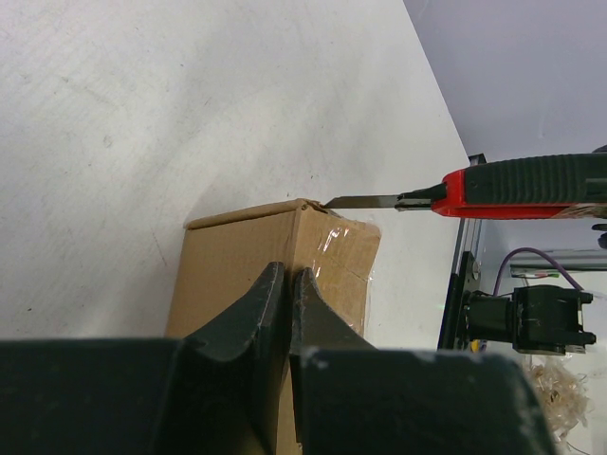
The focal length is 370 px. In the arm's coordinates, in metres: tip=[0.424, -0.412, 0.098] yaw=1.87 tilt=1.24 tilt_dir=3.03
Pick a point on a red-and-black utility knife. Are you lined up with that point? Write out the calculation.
Red-and-black utility knife: at (557, 185)
Going straight down, the gripper lands at: (232, 276)
Offset right in the image ≈ 0.035 m
Offset up in the image ≈ 0.028 m
Image right, in the arm's axes = (cos(yaw), sin(yaw)) = (cos(1.87), sin(1.87)) = (-0.295, 0.956)
Image up, in the arm's axes = (-sin(yaw), cos(yaw)) = (-0.956, -0.295)
Move = offset right × image right + offset up × image up = 0.035 × (-0.295, 0.956) + 0.028 × (-0.956, -0.295) = (-0.037, 0.025) m
Target = tip + move = (0.424, -0.412) + (-0.037, 0.025) = (0.387, -0.387) m
Length of the move = √((-0.037)² + 0.025²) = 0.045 m
Lined up (within 0.02 m)? 0.045 ≥ 0.02, so no
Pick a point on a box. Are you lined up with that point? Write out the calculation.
Box: at (229, 246)
Going straight down, the gripper lands at: (232, 276)
Offset right in the image ≈ -0.001 m
Offset up in the image ≈ 0.013 m
Image right, in the arm's axes = (cos(yaw), sin(yaw)) = (cos(1.87), sin(1.87)) = (-0.295, 0.956)
Image up, in the arm's axes = (-sin(yaw), cos(yaw)) = (-0.956, -0.295)
Move = offset right × image right + offset up × image up = -0.001 × (-0.295, 0.956) + 0.013 × (-0.956, -0.295) = (-0.012, -0.005) m
Target = tip + move = (0.424, -0.412) + (-0.012, -0.005) = (0.412, -0.417) m
Length of the move = √((-0.012)² + (-0.005)²) = 0.013 m
Lined up (within 0.02 m)? 0.013 < 0.02, so yes
